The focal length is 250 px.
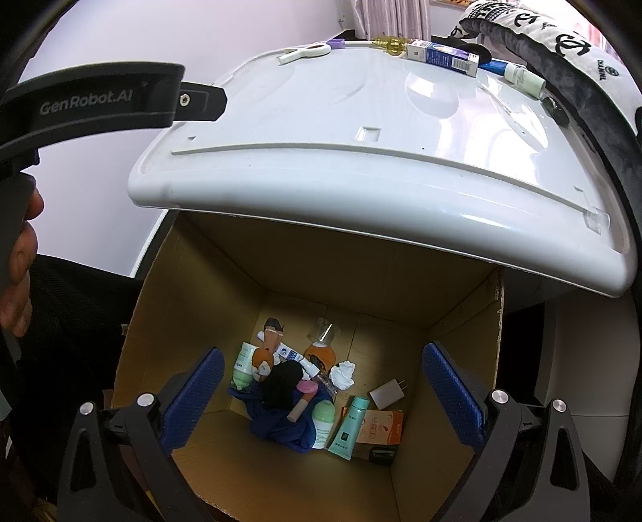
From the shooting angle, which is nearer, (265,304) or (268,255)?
(268,255)

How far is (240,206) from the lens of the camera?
0.183 m

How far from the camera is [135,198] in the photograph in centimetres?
22.8

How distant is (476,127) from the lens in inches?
6.94

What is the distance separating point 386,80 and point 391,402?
1.619 ft

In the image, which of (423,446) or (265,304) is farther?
(265,304)

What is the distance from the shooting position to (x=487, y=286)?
19.0 centimetres

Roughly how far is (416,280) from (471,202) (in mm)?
128

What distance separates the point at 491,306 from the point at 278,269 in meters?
0.287

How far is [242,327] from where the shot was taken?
0.456m

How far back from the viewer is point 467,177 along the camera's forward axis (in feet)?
0.503

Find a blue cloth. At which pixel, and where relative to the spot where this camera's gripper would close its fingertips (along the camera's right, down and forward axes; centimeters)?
(281,426), offset (-7.2, 21.0, 22.9)

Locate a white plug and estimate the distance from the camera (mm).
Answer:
(387, 394), 390 mm

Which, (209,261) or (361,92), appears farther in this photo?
(209,261)

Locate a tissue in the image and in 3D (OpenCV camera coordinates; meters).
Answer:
(342, 374), at (0.033, 0.170, 0.416)

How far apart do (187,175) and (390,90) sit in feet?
0.801

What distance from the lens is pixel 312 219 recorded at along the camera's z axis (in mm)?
169

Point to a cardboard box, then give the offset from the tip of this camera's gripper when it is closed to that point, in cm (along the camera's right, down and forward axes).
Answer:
[209,289], offset (-17.4, -2.0, 21.6)

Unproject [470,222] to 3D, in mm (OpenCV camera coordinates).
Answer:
(95, -37, 137)

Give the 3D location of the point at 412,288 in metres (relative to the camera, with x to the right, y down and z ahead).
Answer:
(0.105, 0.011, 0.281)

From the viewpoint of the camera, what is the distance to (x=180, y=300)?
0.953ft
